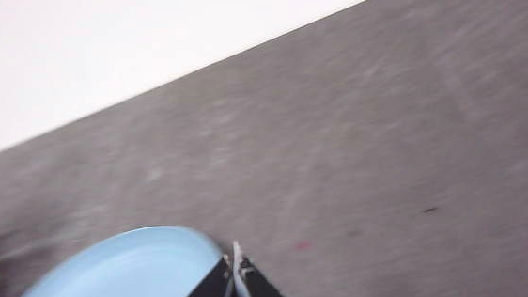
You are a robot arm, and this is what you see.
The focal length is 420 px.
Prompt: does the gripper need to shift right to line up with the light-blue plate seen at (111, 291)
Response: no

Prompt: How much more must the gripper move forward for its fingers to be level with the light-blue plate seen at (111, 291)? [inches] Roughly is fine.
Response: 7

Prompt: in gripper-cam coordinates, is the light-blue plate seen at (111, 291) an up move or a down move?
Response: down

